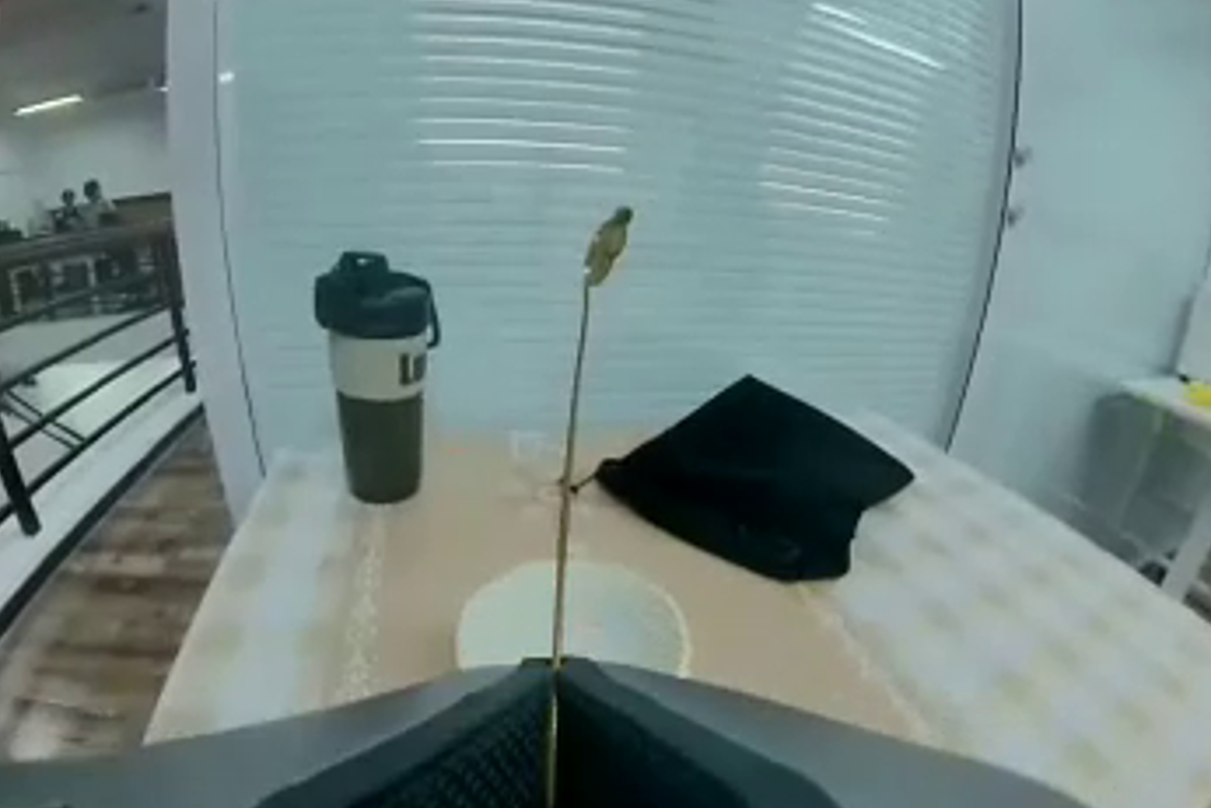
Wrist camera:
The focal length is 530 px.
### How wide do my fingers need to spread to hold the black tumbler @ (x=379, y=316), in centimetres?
A grasp on the black tumbler @ (x=379, y=316) requires a jaw opening of about 7.6 cm.

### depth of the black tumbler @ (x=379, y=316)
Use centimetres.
The camera sees the black tumbler @ (x=379, y=316) at a depth of 37.8 cm.

